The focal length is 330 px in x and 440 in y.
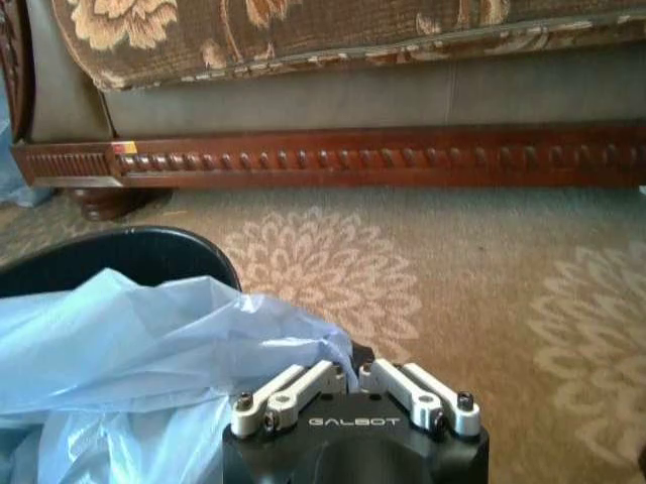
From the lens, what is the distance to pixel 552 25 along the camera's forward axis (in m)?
0.401

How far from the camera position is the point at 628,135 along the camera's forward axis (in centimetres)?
51.8

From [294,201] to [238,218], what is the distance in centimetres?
13.2

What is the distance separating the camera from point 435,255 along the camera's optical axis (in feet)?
1.971

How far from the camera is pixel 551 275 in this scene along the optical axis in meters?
0.537

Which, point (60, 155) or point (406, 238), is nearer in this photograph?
point (406, 238)

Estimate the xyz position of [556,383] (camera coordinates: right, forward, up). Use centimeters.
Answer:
(29.0, 41.2, -12.8)

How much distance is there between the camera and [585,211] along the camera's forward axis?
637 mm

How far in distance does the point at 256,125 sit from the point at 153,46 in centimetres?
19.1

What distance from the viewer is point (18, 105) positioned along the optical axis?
0.681 m

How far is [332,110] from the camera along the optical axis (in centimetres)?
59.1

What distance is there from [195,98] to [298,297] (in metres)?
0.346

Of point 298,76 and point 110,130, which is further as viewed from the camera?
point 110,130

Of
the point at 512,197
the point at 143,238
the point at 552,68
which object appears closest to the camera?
the point at 143,238

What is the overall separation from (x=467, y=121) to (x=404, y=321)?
0.916 feet

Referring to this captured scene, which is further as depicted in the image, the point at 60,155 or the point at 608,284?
the point at 60,155

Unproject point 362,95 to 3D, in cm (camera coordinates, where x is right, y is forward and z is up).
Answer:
(6.4, 57.0, 19.9)

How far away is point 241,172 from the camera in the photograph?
66.0 centimetres

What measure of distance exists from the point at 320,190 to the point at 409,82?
313 millimetres

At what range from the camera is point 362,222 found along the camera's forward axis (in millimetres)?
694

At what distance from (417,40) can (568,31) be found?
0.181 meters

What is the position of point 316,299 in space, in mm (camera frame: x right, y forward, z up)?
(-16, 559, -65)

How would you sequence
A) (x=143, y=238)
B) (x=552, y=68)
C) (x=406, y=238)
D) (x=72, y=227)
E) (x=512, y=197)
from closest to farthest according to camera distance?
(x=143, y=238)
(x=552, y=68)
(x=406, y=238)
(x=512, y=197)
(x=72, y=227)
